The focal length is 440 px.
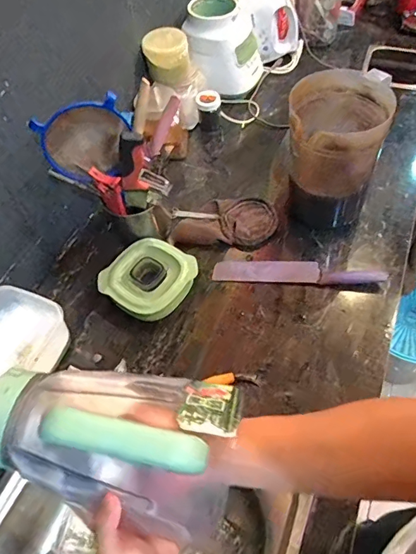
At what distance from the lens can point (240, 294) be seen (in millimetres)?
765

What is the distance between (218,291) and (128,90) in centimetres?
45.9

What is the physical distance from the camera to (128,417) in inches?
16.48

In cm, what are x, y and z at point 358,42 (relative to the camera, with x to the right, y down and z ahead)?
(44.9, -69.8, 124.1)

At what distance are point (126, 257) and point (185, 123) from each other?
15.00 inches

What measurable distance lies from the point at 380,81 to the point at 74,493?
27.15 inches

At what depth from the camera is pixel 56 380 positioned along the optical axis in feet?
1.53

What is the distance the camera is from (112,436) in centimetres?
36.3

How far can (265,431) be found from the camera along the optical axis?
0.41 meters

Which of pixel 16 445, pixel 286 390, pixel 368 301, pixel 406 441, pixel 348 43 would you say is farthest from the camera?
pixel 348 43

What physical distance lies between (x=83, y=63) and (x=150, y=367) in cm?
52.4

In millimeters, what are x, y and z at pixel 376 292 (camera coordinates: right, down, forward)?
(287, 26, 743)

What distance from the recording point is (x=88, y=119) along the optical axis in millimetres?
699

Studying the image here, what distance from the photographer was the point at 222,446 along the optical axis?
0.41 meters

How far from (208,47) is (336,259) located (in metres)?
0.55

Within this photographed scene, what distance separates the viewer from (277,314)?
0.74 meters

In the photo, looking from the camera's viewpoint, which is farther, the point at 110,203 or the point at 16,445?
the point at 110,203

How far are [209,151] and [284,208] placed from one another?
28.2 centimetres

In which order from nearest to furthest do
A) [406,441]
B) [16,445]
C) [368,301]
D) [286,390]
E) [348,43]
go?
1. [406,441]
2. [16,445]
3. [286,390]
4. [368,301]
5. [348,43]

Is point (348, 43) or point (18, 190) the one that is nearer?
point (18, 190)

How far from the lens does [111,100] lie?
626 mm

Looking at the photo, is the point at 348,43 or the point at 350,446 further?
the point at 348,43

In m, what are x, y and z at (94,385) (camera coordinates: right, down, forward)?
(-0.112, 0.106, 0.456)
